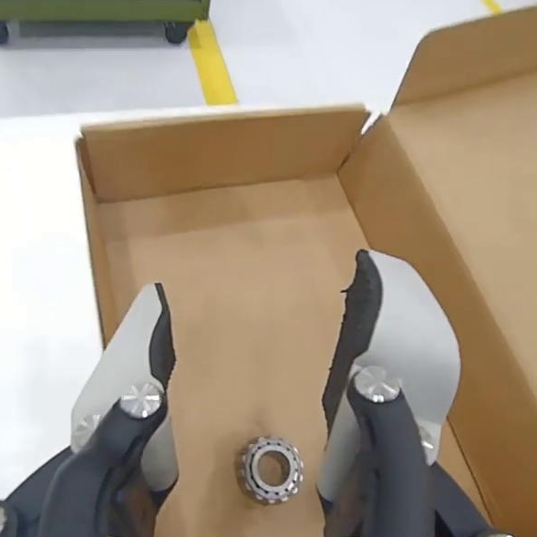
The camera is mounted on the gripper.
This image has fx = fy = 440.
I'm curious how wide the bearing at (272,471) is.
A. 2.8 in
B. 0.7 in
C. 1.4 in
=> C
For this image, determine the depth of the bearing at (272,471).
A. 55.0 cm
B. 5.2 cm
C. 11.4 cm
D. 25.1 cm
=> D
